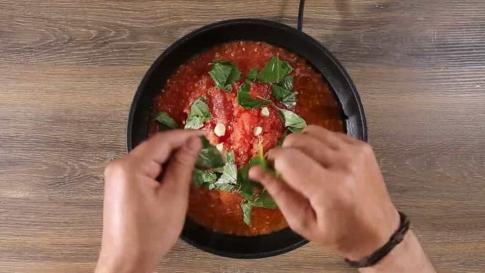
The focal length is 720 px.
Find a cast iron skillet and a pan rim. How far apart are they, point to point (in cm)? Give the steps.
Cast iron skillet: at (253, 34), depth: about 86.0 cm
Pan rim: at (227, 24), depth: about 83.0 cm
Gap across the image: about 3.1 cm
Depth gap = 86.0 - 83.0 = 3.0 cm
Distance = sqrt(gap across the image^2 + depth gap^2) = sqrt(3.1^2 + 3.0^2) = 4.3 cm
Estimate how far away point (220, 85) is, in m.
0.844
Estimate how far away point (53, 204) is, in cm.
91.9
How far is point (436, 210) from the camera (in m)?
0.929
